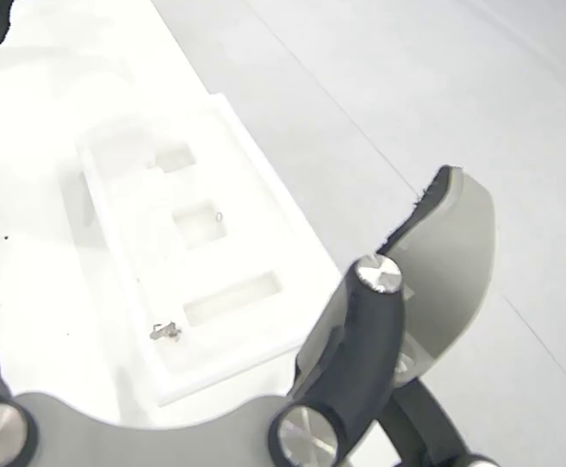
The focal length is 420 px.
The Euclidean distance from the tray located at [141, 268] to the key located at [166, 331] measures 0.065 m.
The tray located at [141, 268] is at a depth of 0.396 m.
The key located at [166, 331] appears at a camera distance of 0.377 m.
The spot at [11, 274] is at a depth of 0.392 m.
The range from the camera to the spot at [237, 230] is 0.441 m.
